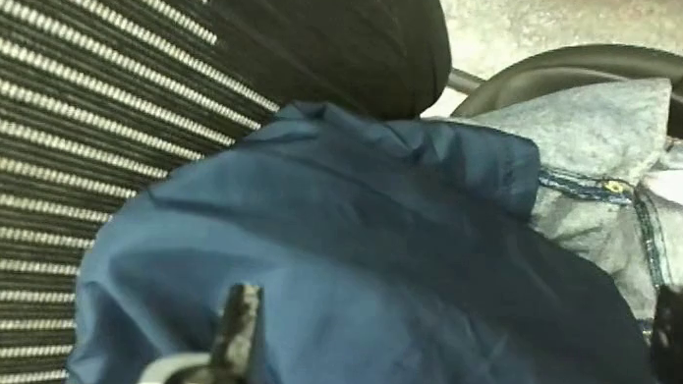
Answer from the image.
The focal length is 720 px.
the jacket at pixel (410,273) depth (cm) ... 24.5
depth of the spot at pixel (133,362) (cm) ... 23.2
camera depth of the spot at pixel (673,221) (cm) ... 46.2
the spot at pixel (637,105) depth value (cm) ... 39.2
